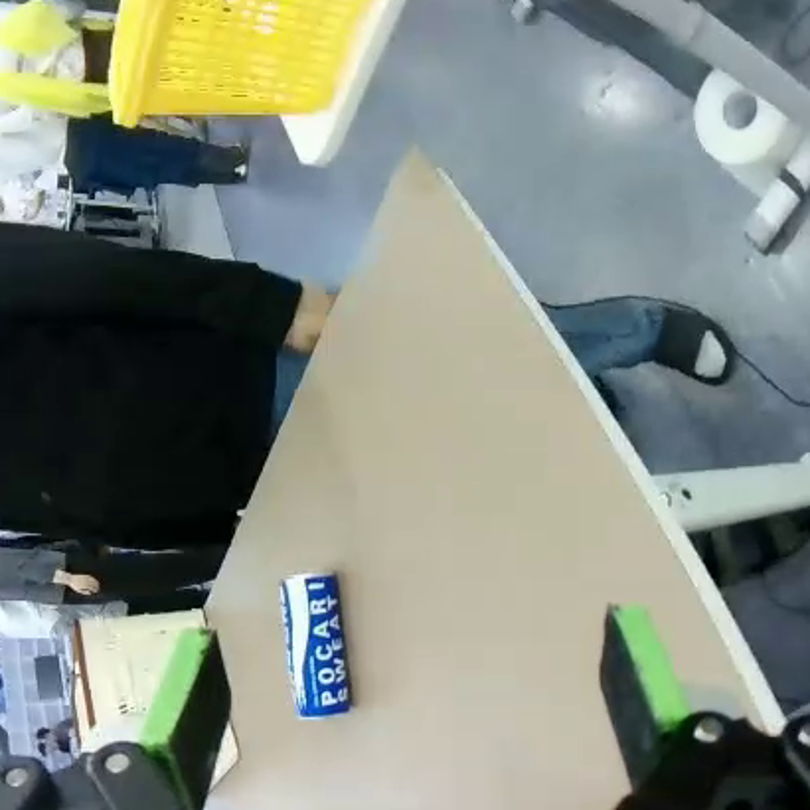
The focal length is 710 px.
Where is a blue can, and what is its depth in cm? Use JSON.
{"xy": [307, 595], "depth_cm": 60.9}
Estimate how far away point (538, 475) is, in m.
0.409
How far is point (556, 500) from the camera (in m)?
0.394
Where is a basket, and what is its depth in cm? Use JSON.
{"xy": [242, 4], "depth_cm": 52.3}
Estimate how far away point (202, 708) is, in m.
0.120
